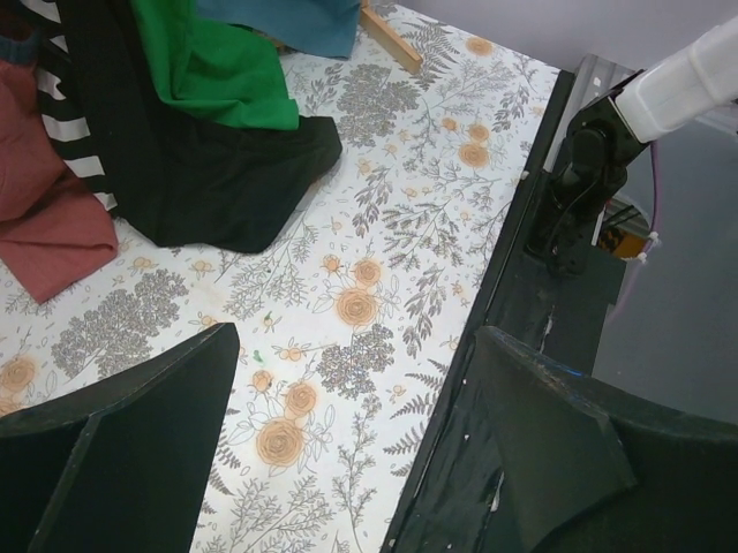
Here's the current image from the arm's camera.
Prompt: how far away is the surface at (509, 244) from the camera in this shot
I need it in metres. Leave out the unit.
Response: 0.514

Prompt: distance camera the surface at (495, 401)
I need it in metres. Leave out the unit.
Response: 0.130

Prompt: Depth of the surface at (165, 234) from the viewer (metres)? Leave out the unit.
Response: 0.458

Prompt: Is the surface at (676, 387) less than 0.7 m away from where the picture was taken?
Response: Yes

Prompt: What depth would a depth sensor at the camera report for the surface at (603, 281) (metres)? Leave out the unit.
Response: 0.506

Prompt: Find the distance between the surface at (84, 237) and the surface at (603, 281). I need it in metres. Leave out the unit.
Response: 0.552

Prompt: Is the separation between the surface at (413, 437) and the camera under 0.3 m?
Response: No

